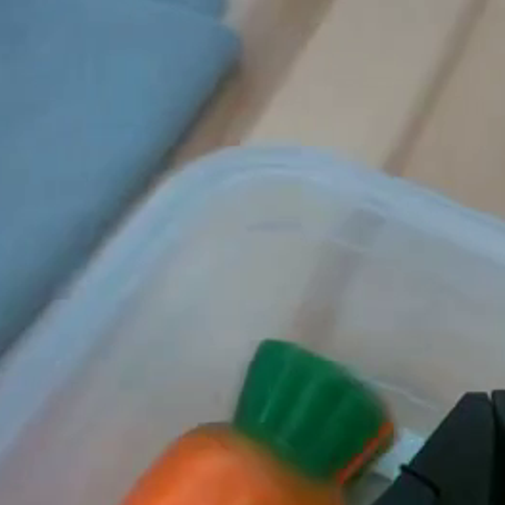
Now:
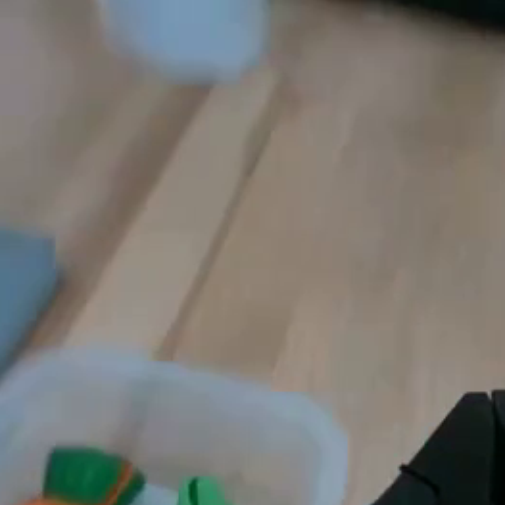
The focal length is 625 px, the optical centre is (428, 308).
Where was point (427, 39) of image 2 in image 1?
out of view
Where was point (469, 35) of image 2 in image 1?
out of view
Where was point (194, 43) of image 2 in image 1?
out of view
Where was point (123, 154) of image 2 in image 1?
out of view
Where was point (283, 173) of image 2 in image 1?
out of view
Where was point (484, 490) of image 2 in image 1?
on the gripper
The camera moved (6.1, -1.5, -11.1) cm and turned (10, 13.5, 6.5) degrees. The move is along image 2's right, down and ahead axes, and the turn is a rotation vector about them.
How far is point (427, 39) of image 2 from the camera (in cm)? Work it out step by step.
Match in image 1: out of view, so can't triangulate
Depth by eye ~ 45.4 cm
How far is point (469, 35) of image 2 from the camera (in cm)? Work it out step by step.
Match in image 1: out of view, so can't triangulate
Depth by eye ~ 46.9 cm
